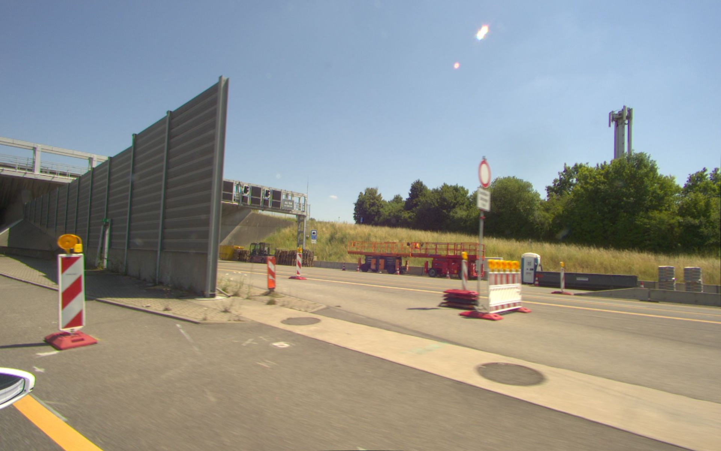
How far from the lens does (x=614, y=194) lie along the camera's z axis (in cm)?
4241

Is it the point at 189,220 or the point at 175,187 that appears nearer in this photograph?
the point at 189,220

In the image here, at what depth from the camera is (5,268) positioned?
16489 mm

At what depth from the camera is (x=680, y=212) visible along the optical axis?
39.4 m

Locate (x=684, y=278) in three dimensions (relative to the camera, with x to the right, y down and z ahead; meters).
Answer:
(23.03, 3.17, 26.26)

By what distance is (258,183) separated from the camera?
146 feet

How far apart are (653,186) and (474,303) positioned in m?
46.6

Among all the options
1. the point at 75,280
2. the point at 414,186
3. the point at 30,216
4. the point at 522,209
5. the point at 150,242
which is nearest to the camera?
the point at 75,280

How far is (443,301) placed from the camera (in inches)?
409

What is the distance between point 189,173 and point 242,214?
54.4m

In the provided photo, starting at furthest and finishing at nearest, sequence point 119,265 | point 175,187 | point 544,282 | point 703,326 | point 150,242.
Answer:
point 544,282, point 119,265, point 150,242, point 175,187, point 703,326

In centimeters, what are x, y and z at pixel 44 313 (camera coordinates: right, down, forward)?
(-634, 156, 738)

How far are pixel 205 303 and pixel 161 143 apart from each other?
24.9 feet

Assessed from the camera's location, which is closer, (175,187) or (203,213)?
(203,213)

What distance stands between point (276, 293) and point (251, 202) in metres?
35.2

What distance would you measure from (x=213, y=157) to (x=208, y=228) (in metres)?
1.92

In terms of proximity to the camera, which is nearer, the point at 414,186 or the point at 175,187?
the point at 175,187

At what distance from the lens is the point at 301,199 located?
167 ft

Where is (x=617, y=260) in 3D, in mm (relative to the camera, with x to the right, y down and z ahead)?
(22057, 2336, 31642)

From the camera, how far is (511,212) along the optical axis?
182ft

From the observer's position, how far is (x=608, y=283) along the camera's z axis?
904 inches

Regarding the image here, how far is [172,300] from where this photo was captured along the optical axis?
9.02 m

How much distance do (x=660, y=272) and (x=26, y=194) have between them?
206ft
